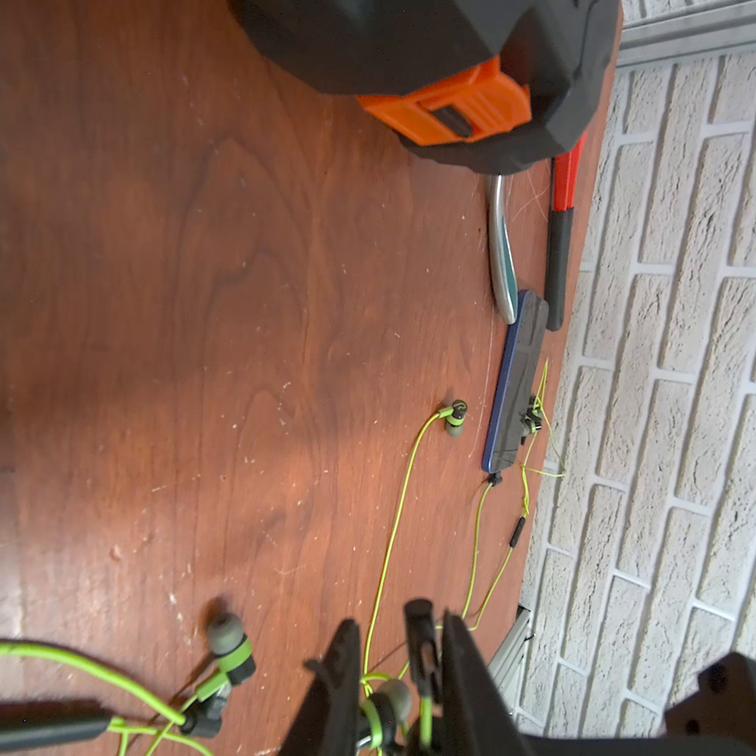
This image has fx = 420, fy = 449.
The lateral shift required before the jaws line up with the earbud at (453, 418) is 3cm to the right.
Lining up the fingers on the black case at (348, 45) means moving them 1cm to the left and 11cm up.
Along the gripper's pointing direction, the black case at (348, 45) lies ahead of the fingertips by 6cm.
